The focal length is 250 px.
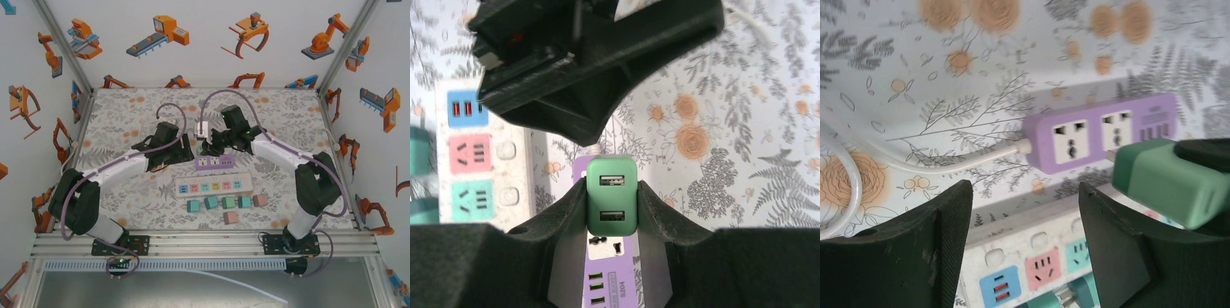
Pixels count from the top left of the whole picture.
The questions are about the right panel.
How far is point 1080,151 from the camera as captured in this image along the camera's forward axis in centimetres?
22.0

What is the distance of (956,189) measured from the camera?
0.414 ft

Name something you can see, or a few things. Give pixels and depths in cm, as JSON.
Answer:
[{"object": "plug", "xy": [1166, 183], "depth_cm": 11.1}, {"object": "purple socket strip", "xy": [1102, 131], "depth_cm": 22.5}]

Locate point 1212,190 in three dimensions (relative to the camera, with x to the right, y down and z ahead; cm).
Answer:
(7.8, 1.5, 10.2)

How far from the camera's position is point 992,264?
0.687ft

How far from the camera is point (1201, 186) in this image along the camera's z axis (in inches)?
3.93

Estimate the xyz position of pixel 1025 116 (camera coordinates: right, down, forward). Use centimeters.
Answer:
(0.3, -3.4, 22.7)

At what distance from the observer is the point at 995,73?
20.9cm

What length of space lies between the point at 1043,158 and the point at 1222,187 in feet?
0.40

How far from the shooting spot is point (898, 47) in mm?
179

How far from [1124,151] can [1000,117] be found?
0.12 meters

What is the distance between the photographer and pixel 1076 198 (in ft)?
0.82

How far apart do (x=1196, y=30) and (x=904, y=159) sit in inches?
13.32

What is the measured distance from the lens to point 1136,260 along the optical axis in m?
0.07

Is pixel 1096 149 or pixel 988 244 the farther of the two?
pixel 1096 149

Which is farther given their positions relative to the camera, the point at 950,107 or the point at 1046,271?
the point at 1046,271

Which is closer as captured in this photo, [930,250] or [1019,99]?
[930,250]

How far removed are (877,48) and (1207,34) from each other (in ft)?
1.14
